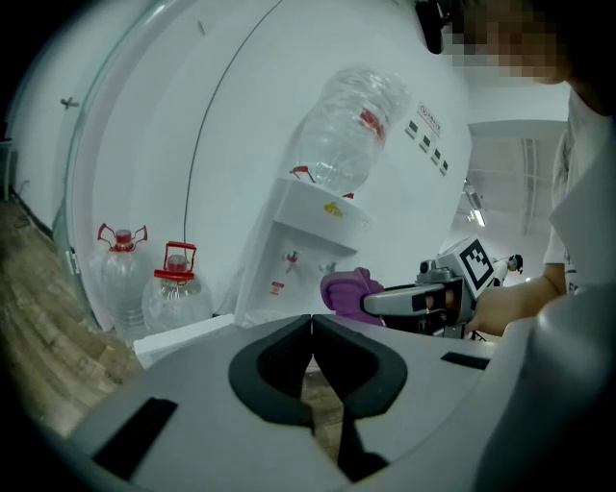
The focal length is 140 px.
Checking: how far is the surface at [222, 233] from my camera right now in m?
0.535
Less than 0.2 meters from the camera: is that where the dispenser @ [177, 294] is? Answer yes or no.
No.
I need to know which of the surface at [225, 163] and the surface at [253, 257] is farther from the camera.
surface at [225, 163]
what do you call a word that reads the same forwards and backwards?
it's called a palindrome.
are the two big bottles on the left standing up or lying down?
they're both standing upright.
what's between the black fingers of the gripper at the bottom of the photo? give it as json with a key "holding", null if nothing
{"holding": null}
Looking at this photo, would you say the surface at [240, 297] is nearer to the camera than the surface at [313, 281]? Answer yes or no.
Yes.
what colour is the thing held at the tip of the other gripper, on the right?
purple
